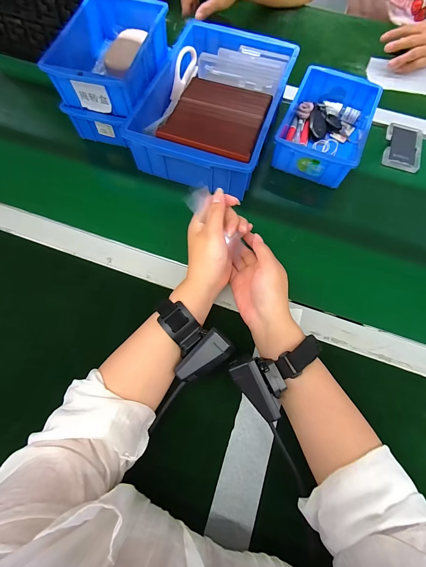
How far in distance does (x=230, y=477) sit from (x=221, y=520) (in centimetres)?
4.2

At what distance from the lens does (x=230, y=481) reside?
0.309 metres

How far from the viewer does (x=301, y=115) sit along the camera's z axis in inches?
19.26

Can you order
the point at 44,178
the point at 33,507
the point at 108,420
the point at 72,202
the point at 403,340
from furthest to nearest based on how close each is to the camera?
the point at 72,202 → the point at 44,178 → the point at 403,340 → the point at 108,420 → the point at 33,507

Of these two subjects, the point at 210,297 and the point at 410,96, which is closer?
the point at 210,297

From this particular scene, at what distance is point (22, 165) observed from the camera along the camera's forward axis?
0.466 metres

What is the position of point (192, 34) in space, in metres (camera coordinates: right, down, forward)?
(-0.037, -0.459, 0.484)

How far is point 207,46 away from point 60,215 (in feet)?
1.441

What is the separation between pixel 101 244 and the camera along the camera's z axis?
408mm

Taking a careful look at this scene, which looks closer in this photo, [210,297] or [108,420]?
[108,420]

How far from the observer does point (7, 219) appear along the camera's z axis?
0.418 m

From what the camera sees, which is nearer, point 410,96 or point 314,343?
point 314,343

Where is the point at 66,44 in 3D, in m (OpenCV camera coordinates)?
(-0.227, -0.371, 0.408)

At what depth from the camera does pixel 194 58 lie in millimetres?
481

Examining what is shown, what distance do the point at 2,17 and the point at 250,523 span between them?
954 mm

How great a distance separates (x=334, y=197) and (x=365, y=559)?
0.456m

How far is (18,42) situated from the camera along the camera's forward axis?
0.546 m

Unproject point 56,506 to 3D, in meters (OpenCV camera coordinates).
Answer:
(-0.117, 0.167, 0.197)

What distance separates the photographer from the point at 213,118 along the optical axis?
40.9 centimetres

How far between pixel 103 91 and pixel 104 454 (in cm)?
48.1

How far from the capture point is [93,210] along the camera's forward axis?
60.5cm

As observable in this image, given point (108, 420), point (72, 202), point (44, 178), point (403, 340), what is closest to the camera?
point (108, 420)

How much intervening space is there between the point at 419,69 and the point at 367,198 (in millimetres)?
389
